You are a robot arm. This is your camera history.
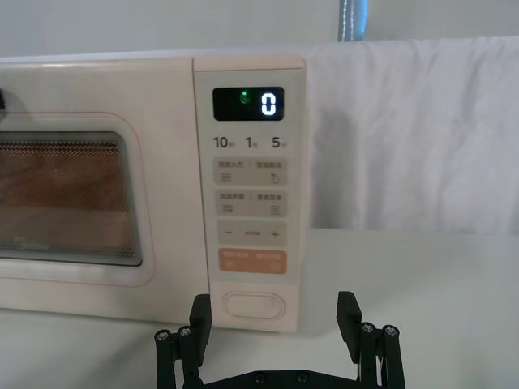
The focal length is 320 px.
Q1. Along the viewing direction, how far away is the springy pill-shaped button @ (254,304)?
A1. 295 mm

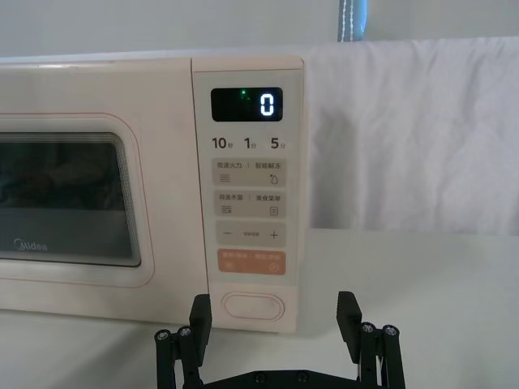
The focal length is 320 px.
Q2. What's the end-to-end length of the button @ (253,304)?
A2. 58 mm

